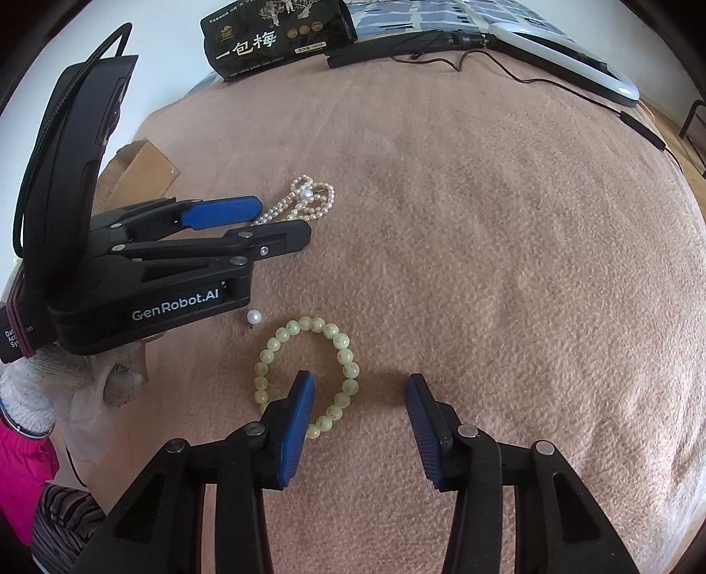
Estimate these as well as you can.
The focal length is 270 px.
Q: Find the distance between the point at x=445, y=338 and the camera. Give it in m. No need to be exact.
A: 0.12 meters
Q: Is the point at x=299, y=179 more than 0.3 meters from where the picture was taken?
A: No
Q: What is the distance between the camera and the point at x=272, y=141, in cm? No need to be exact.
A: 21 centimeters
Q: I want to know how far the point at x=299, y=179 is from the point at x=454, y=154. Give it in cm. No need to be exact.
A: 11 centimeters
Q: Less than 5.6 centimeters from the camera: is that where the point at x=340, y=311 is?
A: No
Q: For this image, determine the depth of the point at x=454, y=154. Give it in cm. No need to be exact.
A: 15 centimeters
